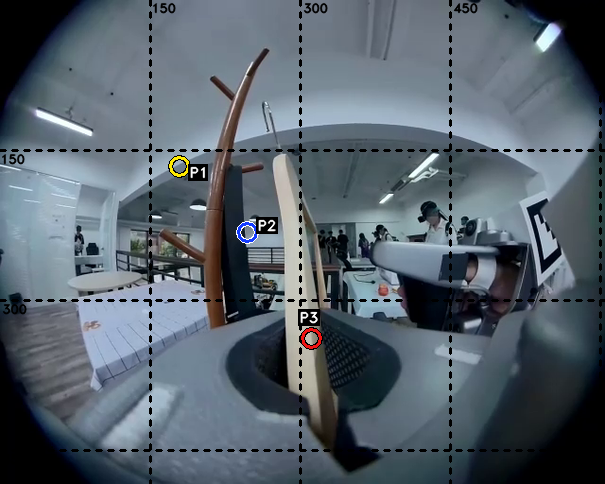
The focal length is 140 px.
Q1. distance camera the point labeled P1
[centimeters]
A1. approx. 132.7 cm

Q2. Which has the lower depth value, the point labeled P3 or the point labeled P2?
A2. the point labeled P3

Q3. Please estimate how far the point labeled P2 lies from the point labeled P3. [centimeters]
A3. approx. 619.6 cm

